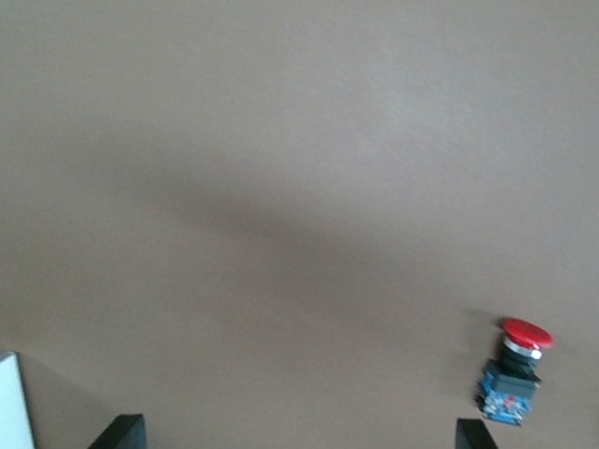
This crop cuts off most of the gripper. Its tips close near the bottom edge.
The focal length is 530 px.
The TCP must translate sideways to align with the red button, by 15.2 cm to the right.
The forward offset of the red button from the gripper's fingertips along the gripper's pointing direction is 24.0 cm.
